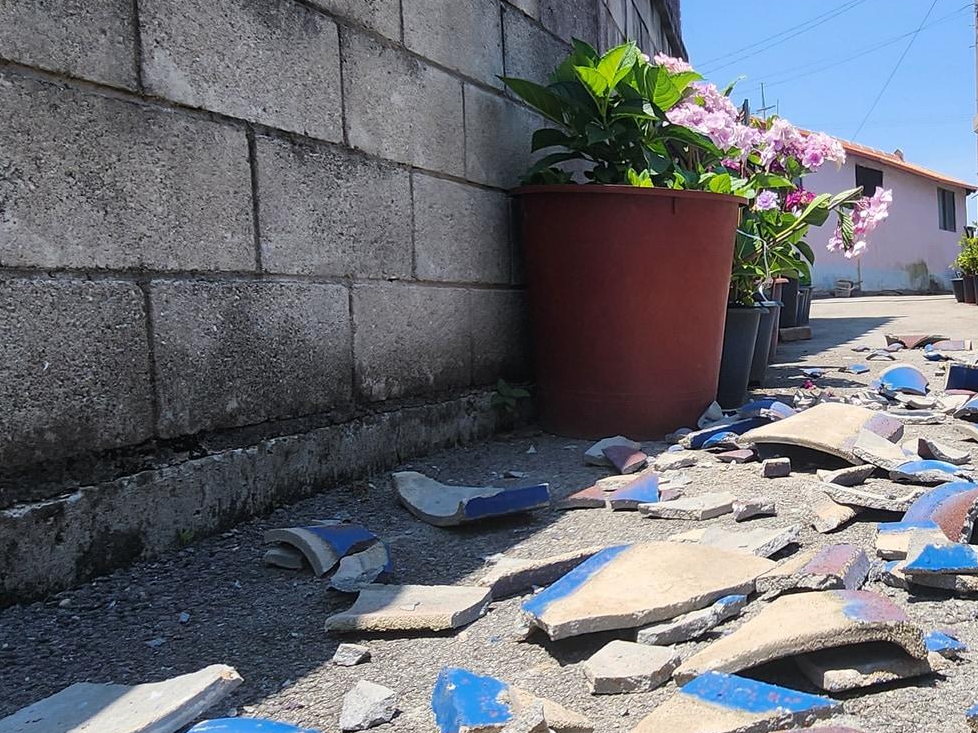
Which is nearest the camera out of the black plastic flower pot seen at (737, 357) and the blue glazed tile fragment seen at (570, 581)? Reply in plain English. The blue glazed tile fragment is closer.
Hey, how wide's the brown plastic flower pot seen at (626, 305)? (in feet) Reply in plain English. About 1.4 feet, judging by the image.
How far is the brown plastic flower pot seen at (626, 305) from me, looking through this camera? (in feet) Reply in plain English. Approximately 6.5 feet.
